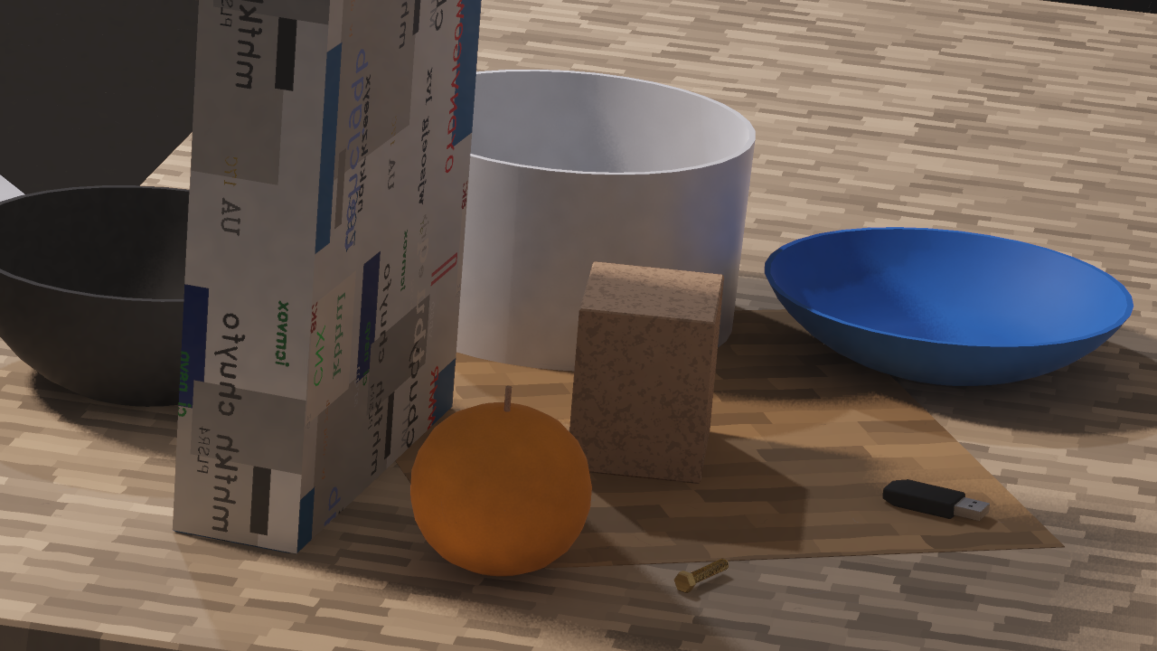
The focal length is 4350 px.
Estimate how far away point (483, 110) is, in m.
2.103
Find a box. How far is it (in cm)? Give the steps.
Pixel: (646, 371)
Edge pixels: (634, 476), (654, 268)
Apparent size = sqrt((654 - 634)**2 + (476 - 268)**2) = 209 px
Real size ~ 9.5 cm
Distance from the camera = focal length * real size / apparent size = 4350 * 9.5 / 209 = 197.7 cm
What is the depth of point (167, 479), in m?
1.819
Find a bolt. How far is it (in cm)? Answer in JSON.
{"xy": [699, 575], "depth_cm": 175.0}
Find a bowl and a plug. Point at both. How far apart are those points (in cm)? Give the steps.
Bowl: at (946, 303), depth ~ 209.4 cm
Plug: at (934, 500), depth ~ 184.5 cm
Difference across the image ~ 8.9 cm
Depth difference = 209.4 - 184.5 = 24.9 cm
Total distance = sqrt(difference across the image**2 + depth difference**2) = sqrt(8.9**2 + 24.9**2) = 26.4 cm
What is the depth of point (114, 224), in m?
1.985
